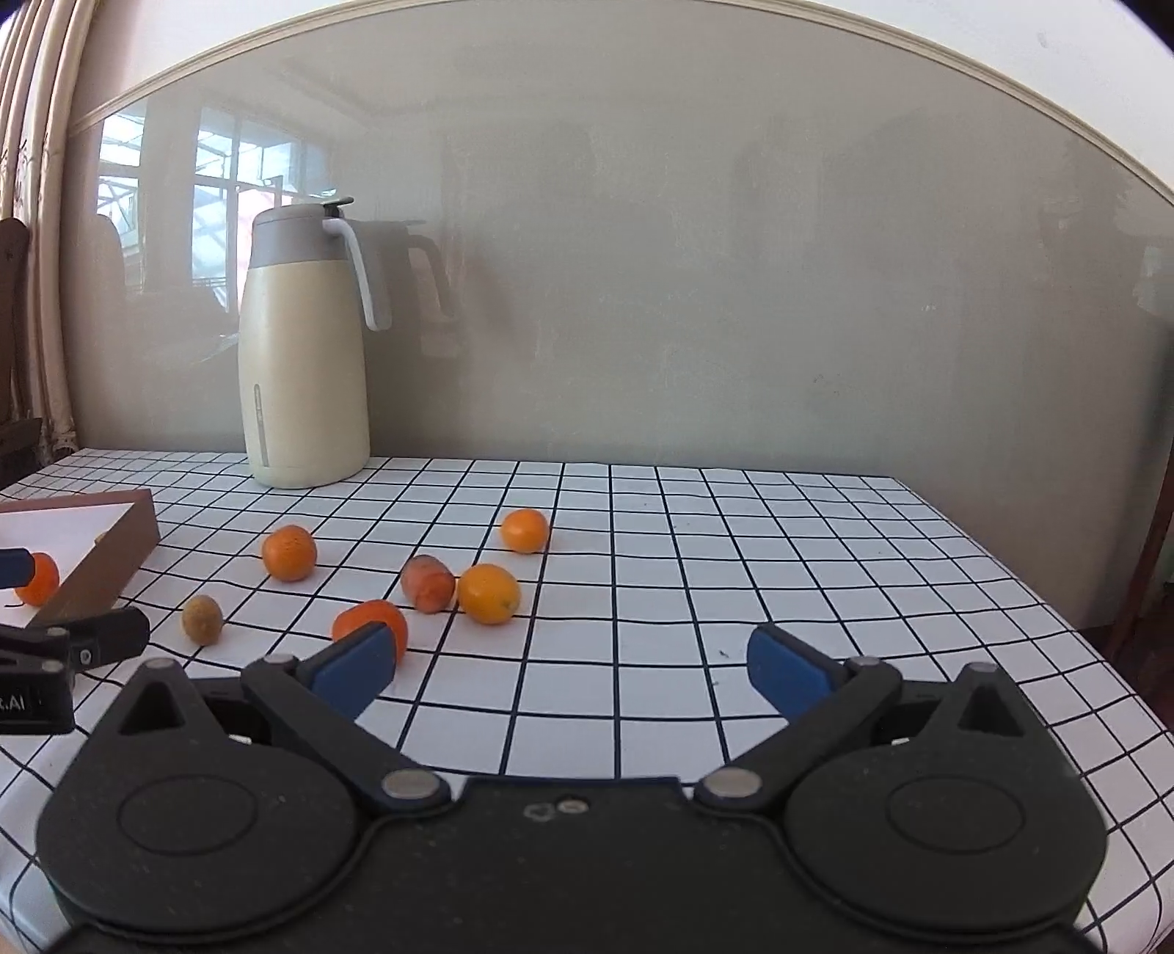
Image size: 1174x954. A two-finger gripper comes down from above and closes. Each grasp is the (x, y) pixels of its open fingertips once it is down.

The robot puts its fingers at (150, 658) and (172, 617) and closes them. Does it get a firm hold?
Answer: No

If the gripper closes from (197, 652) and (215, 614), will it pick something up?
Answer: Yes

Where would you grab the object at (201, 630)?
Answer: [[181, 632], [232, 632]]

